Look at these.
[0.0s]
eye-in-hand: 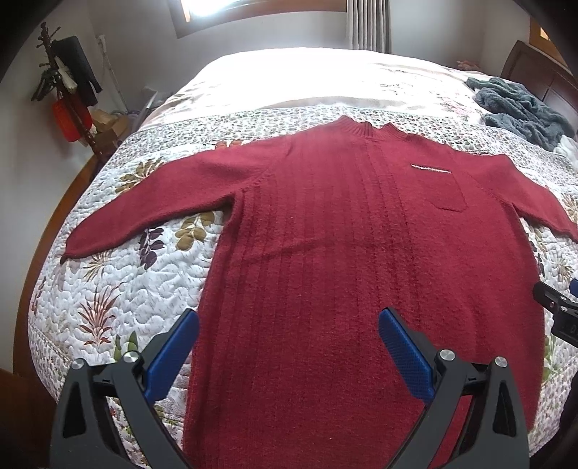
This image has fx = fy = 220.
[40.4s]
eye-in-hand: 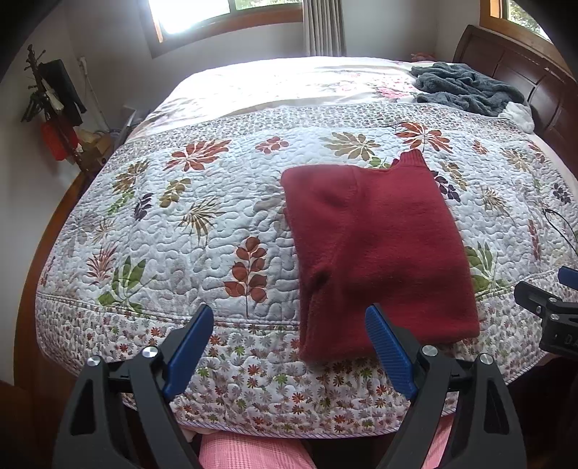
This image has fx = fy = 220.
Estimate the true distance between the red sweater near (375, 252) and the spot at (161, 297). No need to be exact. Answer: about 30 centimeters
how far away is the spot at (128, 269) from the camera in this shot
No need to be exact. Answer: about 29 centimeters
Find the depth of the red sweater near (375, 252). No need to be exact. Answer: about 24 centimeters
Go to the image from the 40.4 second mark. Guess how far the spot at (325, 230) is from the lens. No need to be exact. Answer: about 24 centimeters
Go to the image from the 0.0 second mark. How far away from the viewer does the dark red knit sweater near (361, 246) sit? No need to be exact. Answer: about 24 centimeters
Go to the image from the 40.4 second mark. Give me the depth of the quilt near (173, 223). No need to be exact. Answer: about 35 centimeters
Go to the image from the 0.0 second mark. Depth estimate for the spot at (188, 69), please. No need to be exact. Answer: about 135 centimeters
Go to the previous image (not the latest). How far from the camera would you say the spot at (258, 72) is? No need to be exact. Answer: about 71 centimeters
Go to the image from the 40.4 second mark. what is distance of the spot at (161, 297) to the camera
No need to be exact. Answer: about 28 centimeters
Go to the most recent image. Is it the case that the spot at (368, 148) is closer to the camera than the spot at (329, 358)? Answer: nope
